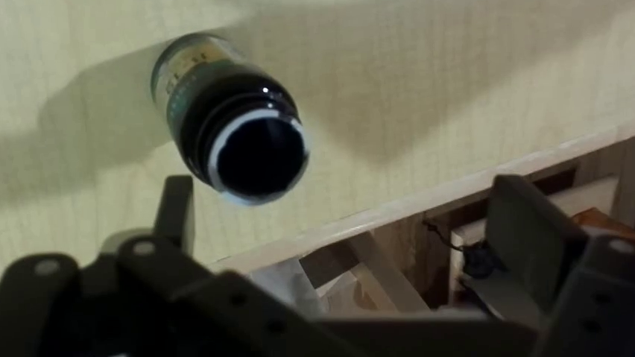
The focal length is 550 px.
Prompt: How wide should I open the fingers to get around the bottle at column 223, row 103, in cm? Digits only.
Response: 4.5

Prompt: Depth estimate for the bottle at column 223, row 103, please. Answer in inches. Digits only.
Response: 7.5

